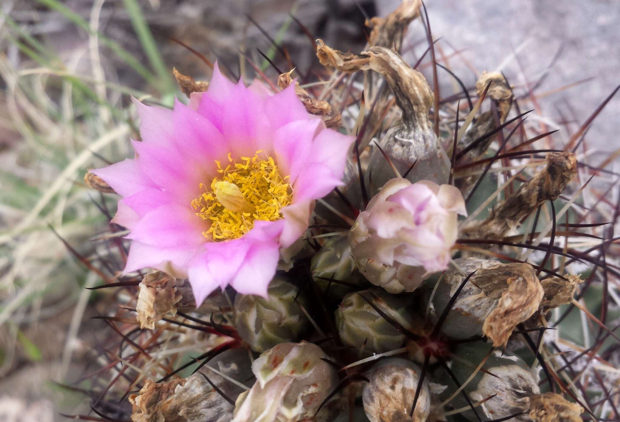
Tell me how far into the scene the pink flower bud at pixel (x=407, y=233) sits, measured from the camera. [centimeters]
11.2 centimeters
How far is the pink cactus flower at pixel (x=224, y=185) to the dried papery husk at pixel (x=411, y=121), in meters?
0.035 meters
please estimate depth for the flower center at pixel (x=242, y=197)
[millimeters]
136 millimeters
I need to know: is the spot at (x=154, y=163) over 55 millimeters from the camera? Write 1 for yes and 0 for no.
1
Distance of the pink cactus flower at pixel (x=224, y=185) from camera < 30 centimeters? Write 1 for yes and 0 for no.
1
